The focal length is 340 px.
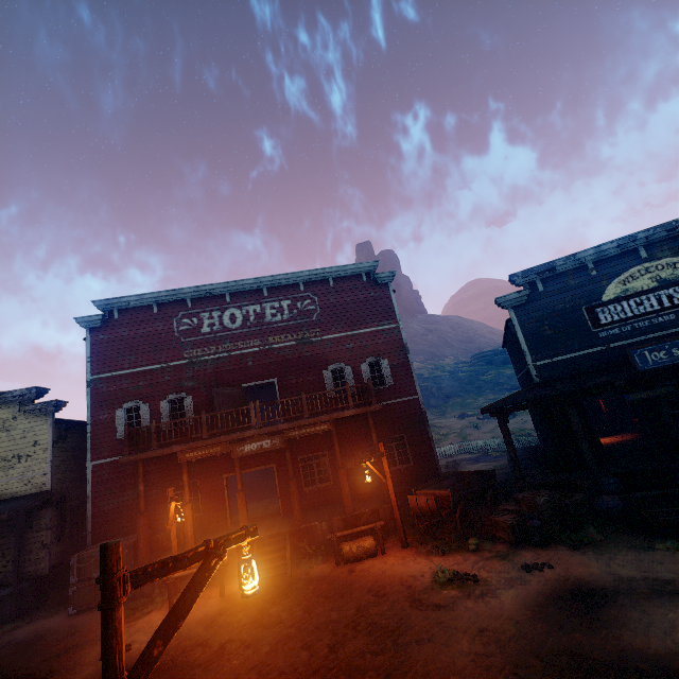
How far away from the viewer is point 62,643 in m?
9.58

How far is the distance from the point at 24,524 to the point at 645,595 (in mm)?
19209

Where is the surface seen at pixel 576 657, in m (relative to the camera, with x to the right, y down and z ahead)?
(3.63, 4.87, 5.20)

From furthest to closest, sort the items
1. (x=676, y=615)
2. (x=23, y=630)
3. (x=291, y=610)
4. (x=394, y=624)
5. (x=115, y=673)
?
(x=23, y=630) > (x=291, y=610) > (x=394, y=624) > (x=676, y=615) > (x=115, y=673)

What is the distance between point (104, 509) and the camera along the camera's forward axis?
1493cm

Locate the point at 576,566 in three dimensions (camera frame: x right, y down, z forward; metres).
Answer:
(5.45, 5.20, 7.80)

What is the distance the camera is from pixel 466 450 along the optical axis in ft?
102

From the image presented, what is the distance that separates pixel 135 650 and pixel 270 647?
3.82 metres

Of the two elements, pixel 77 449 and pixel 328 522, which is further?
pixel 77 449

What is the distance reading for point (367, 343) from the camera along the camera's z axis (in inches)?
719

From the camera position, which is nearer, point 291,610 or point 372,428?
point 291,610

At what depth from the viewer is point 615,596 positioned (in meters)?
6.43

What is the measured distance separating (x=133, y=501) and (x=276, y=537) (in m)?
7.30

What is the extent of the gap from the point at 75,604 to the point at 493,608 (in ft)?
44.6

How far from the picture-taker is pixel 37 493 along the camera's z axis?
571 inches

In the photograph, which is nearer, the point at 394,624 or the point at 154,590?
the point at 394,624

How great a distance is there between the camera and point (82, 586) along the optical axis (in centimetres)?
1184

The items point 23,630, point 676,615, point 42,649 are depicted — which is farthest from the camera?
point 23,630

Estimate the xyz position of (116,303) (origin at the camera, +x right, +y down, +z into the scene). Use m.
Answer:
(-11.47, -1.83, 17.44)

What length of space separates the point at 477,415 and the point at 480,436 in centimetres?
803

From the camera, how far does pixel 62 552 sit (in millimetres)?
14914

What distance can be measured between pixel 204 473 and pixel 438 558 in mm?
10888

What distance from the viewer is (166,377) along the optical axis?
55.2ft
